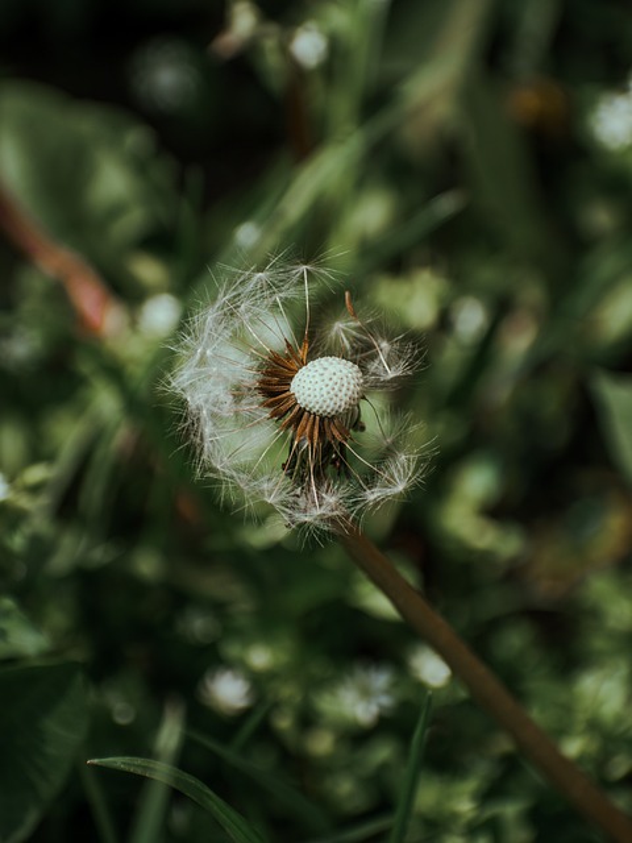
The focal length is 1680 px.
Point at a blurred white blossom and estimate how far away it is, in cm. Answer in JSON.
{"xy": [361, 696], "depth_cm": 33.5}
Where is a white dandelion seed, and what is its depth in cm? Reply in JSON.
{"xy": [294, 401], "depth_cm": 22.8}
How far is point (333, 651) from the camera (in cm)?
34.3
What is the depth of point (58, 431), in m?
0.402
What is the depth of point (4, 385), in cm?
41.2
